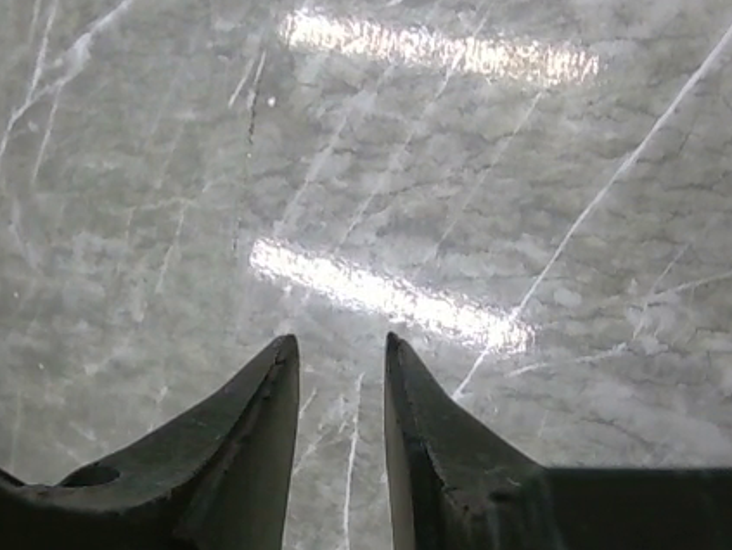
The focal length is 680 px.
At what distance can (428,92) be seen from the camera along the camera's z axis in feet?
0.877

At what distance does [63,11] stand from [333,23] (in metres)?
0.162

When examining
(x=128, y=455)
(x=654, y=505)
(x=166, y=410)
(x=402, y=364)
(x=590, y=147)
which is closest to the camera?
(x=654, y=505)

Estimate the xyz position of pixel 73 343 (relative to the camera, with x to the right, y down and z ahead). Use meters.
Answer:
(-0.164, 0.038, 0.380)

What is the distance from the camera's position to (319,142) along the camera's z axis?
29.2 centimetres

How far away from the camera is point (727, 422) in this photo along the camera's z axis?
0.771 feet

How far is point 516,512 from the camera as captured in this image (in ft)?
0.123

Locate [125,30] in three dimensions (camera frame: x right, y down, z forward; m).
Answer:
(-0.119, -0.121, 0.332)

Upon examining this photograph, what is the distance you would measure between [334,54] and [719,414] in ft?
0.660

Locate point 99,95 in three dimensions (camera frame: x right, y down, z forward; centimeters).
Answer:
(-13.6, -9.2, 34.6)

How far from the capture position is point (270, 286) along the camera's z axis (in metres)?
0.314

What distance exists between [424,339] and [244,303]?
0.091m

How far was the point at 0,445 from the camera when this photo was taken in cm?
42.3

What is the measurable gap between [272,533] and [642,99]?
0.193m

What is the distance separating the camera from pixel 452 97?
26.3 cm

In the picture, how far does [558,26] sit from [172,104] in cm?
18.2

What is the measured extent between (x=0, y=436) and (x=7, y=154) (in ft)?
0.575

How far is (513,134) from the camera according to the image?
255 millimetres

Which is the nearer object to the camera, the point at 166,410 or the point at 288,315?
the point at 288,315

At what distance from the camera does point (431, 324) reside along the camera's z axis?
0.918 feet

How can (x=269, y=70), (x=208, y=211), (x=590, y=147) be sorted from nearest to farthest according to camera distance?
(x=590, y=147)
(x=269, y=70)
(x=208, y=211)

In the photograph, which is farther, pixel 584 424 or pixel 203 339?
pixel 203 339

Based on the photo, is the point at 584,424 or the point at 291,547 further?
the point at 291,547
